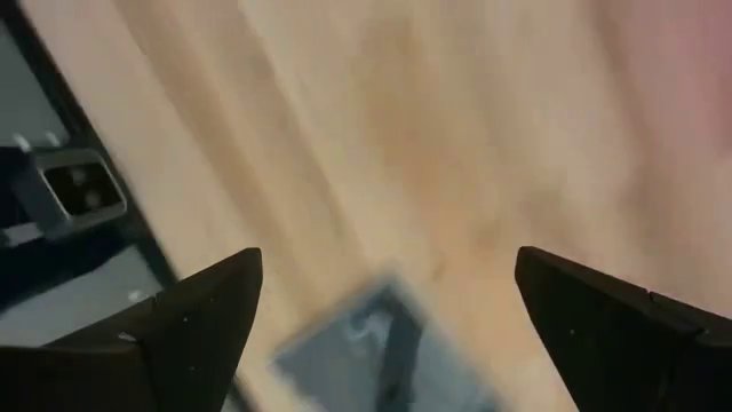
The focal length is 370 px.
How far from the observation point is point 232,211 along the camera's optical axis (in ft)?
0.875

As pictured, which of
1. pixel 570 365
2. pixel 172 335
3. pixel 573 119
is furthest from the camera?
pixel 573 119

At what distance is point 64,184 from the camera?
0.237 meters

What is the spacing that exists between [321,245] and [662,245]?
0.717 feet

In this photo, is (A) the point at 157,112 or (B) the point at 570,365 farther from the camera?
(A) the point at 157,112

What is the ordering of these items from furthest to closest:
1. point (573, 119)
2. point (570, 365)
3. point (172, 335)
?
point (573, 119) > point (570, 365) > point (172, 335)

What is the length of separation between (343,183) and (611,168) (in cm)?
16.6

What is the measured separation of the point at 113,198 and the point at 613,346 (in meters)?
0.298

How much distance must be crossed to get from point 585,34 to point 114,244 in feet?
1.104

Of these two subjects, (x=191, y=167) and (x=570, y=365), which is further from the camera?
(x=191, y=167)

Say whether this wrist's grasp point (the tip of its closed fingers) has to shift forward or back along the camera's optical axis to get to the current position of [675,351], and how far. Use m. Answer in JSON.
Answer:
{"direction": "back", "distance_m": 0.048}

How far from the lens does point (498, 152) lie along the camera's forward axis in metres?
0.231

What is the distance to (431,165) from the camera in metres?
0.239

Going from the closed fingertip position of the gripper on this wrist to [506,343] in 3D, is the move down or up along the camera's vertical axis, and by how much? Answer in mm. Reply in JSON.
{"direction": "down", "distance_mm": 77}

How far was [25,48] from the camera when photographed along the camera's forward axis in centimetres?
26.2

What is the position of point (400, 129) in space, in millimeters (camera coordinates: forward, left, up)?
(237, -23, 49)

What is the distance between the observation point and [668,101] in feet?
0.690

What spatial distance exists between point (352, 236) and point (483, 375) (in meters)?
0.139

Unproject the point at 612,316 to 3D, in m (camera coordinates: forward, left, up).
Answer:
(0.073, -0.049, -0.022)

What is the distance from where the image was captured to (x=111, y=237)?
0.267 meters

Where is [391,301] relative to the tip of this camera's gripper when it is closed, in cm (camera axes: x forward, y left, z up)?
(15.7, -0.8, -4.9)

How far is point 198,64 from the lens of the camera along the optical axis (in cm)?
24.6

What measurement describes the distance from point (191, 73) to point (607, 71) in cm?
25.8

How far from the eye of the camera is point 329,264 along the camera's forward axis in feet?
0.871

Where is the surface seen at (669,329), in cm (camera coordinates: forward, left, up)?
(6.2, -5.1, -2.1)

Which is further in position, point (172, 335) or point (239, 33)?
point (239, 33)

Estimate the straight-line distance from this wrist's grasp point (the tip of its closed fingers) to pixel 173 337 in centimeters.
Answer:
6.3
